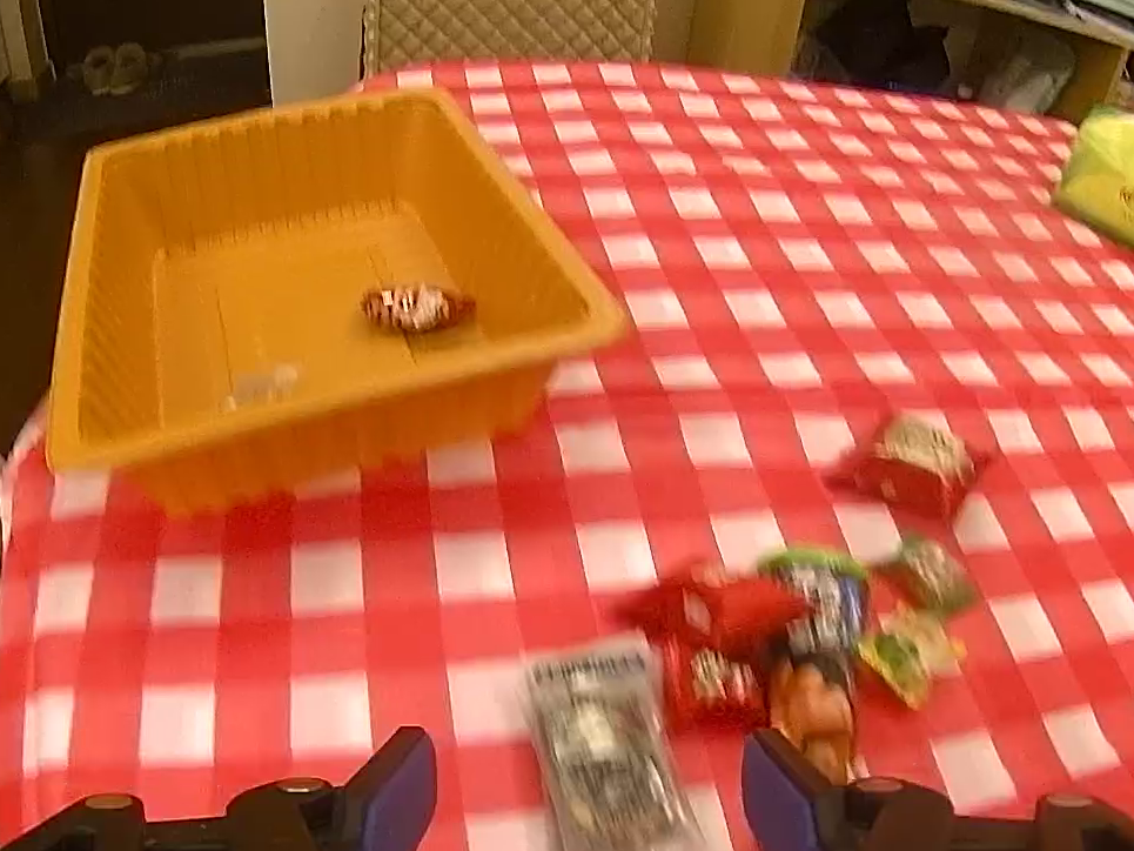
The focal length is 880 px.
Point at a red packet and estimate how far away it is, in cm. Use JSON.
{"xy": [908, 464], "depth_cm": 35.9}
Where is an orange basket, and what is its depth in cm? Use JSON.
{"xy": [223, 369], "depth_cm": 39.3}
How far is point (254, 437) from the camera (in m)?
0.302
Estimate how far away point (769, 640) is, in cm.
29.9
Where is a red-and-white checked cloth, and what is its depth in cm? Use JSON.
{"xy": [818, 258], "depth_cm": 51.0}
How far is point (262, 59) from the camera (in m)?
2.499
